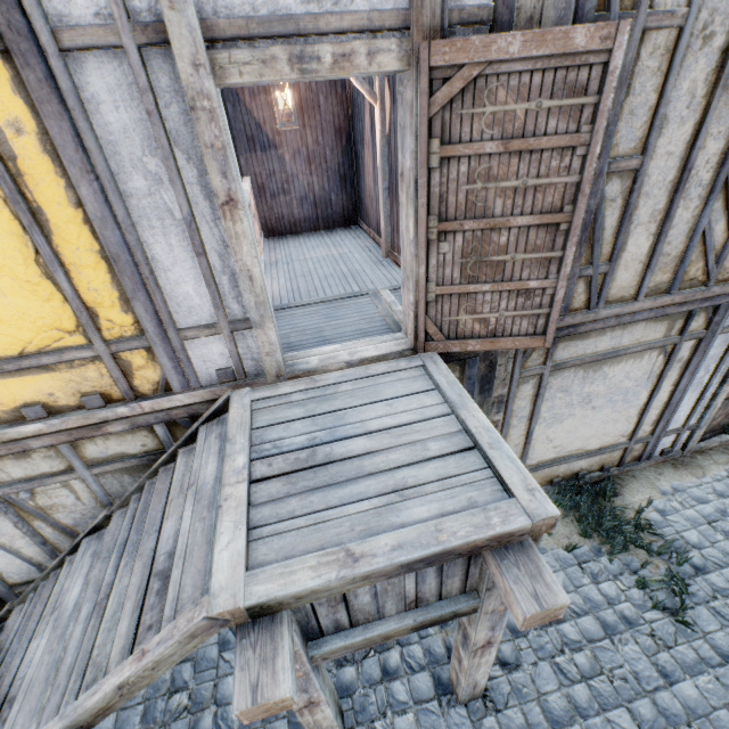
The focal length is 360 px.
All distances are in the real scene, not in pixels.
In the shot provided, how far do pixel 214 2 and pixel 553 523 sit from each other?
339 cm

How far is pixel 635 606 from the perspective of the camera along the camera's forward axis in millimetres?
4230

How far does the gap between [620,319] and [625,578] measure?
10.5ft

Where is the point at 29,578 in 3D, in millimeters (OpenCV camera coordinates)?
(-3604, 2295, 3916)

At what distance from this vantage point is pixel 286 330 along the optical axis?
426 cm

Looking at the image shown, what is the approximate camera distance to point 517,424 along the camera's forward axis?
14.8 feet

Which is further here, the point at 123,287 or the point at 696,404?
the point at 696,404

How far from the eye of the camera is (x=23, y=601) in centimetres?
385

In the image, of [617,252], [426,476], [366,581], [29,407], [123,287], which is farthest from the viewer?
[617,252]

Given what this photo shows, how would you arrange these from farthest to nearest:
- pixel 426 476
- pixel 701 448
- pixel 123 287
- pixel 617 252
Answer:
1. pixel 701 448
2. pixel 617 252
3. pixel 123 287
4. pixel 426 476

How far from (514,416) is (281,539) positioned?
3318 millimetres

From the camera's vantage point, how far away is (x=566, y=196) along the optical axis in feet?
8.55

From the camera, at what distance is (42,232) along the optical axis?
7.59 ft

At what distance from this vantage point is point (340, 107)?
6.73 m

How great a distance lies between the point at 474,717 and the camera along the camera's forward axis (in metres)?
3.58

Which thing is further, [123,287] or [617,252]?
[617,252]

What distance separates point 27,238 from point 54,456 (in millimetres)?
1905

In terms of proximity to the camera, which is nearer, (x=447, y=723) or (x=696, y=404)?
(x=447, y=723)

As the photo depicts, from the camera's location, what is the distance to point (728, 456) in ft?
19.1

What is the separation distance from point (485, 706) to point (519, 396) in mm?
3153

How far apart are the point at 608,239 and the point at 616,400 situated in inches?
92.5

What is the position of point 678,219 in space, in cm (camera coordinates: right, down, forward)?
(295, -136, 343)

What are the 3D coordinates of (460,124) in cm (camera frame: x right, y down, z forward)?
(63, -157, 238)
